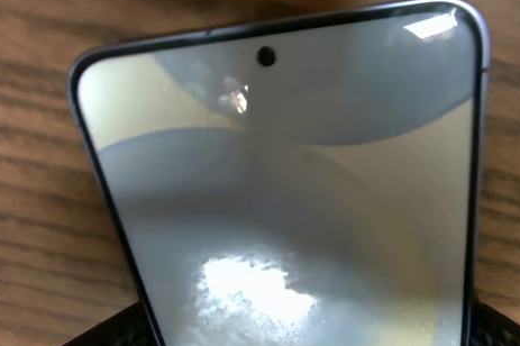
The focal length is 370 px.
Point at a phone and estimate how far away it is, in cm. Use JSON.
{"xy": [282, 133], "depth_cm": 6.9}
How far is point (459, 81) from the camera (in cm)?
6.6
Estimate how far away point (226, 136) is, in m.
0.07
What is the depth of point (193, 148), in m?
0.07
